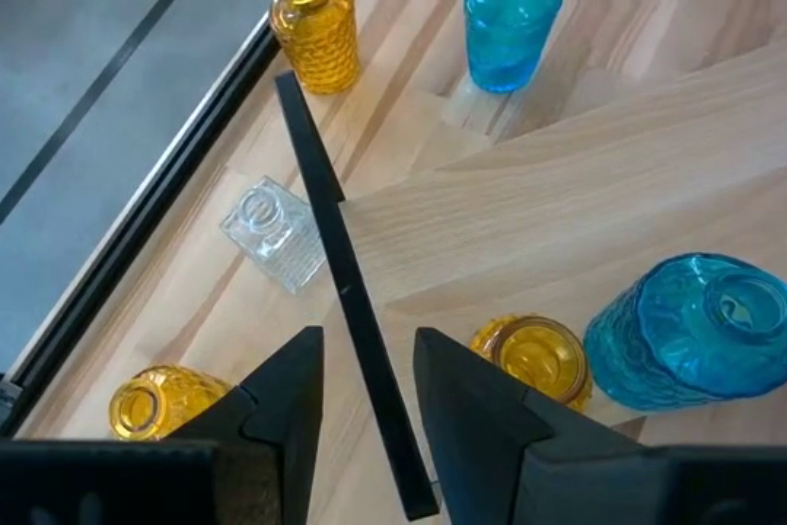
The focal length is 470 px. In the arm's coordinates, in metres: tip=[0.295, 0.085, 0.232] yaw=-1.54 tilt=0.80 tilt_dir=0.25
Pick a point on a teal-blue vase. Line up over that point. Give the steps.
Teal-blue vase: at (690, 341)
Where the gripper would land: (401, 392)
Error right in the picture ~ 0.115 m
Error up in the picture ~ 0.022 m
Picture right, in the arm's axes = (cos(yaw), sin(yaw)) = (cos(-1.54), sin(-1.54)) = (0.031, -1.000)
Picture up, in the arm's axes = (-sin(yaw), cos(yaw)) = (1.000, 0.031)
Move = error right * picture right + error up * picture up = 0.115 * (0.031, -1.000) + 0.022 * (1.000, 0.031) = (0.026, -0.114) m
New position = tip + move = (0.295, 0.085) + (0.026, -0.114) = (0.321, -0.029) m
Distance to move = sqrt(0.026**2 + (-0.114)**2) = 0.117 m
Already lined up (within 0.02 m)? 0.117 >= 0.02, so no
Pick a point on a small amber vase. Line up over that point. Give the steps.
Small amber vase: at (311, 22)
Where the gripper would land: (401, 392)
Error right in the picture ~ -0.060 m
Error up in the picture ~ 0.304 m
Picture right, in the arm's axes = (cos(yaw), sin(yaw)) = (cos(-1.54), sin(-1.54)) = (0.031, -1.000)
Picture up, in the arm's axes = (-sin(yaw), cos(yaw)) = (1.000, 0.031)
Move = error right * picture right + error up * picture up = -0.060 * (0.031, -1.000) + 0.304 * (1.000, 0.031) = (0.302, 0.069) m
New position = tip + move = (0.295, 0.085) + (0.302, 0.069) = (0.597, 0.154) m
Distance to move = sqrt(0.302**2 + 0.069**2) = 0.310 m
Already lined up (within 0.02 m)? 0.310 >= 0.02, so no
